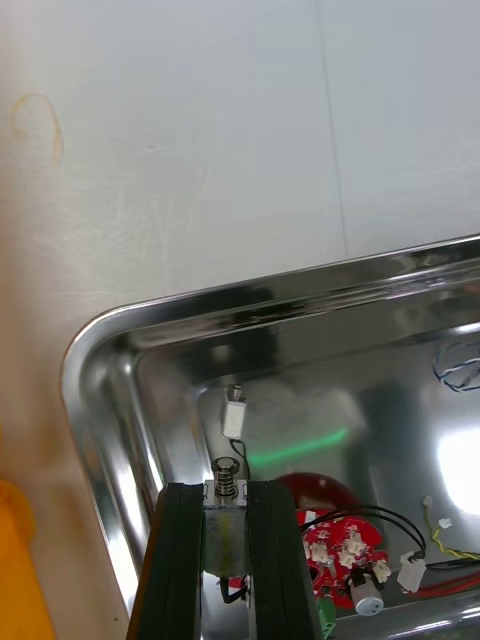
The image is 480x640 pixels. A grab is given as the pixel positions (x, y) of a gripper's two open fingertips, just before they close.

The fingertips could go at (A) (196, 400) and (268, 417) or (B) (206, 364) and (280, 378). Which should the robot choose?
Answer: A

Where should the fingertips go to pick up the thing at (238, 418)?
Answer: [[203, 401], [263, 412]]

